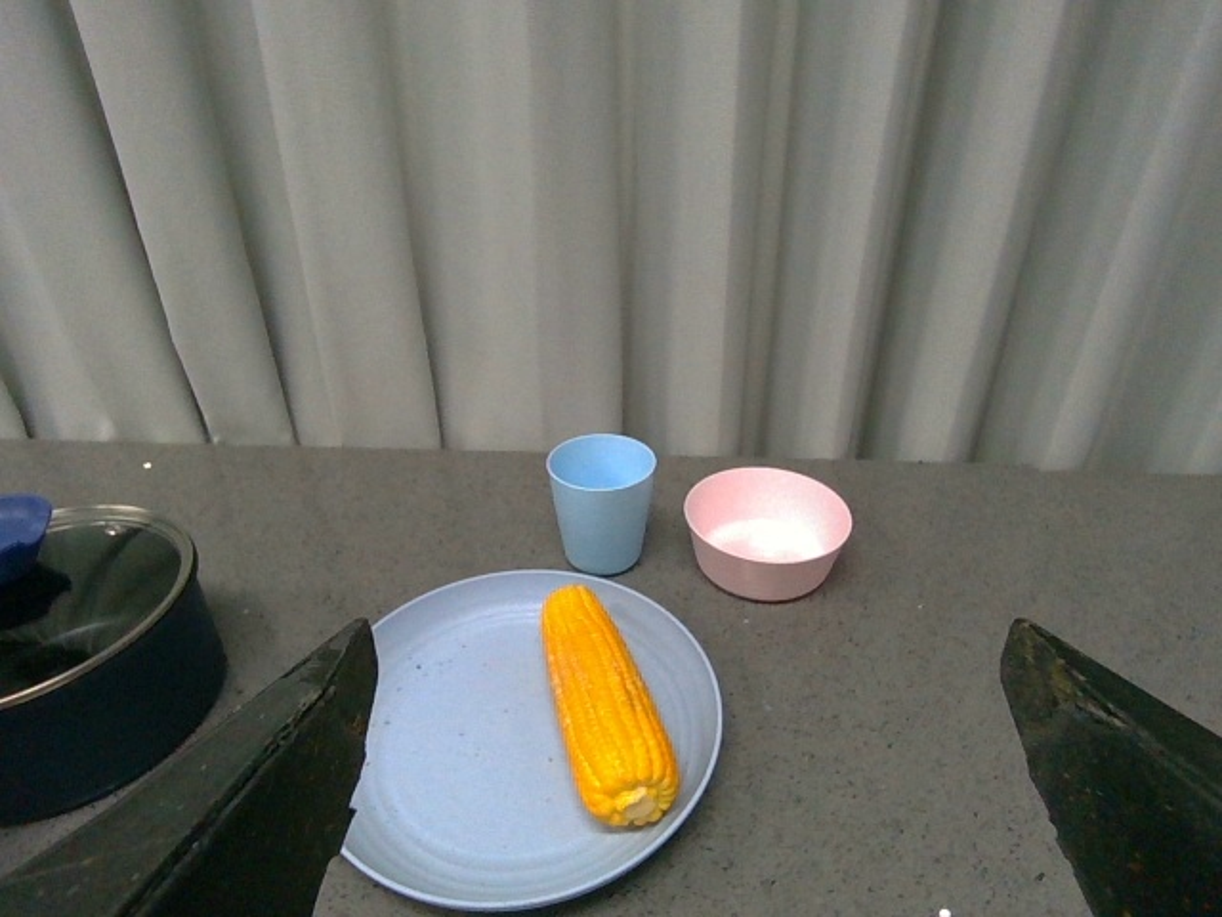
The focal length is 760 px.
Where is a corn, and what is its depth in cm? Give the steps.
Position in the image: (606, 702)
Opposite edges: (558, 722), (650, 691)
Size in pixels = sqrt((650 - 558)^2 + (722 - 691)^2) = 97 px
Actual size: about 5.1 cm
Distance = focal length * actual size / size in pixels = 760 * 5.1 / 97 = 40.0 cm
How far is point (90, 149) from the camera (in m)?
0.601
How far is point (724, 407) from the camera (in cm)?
70.2
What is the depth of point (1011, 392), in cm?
70.4
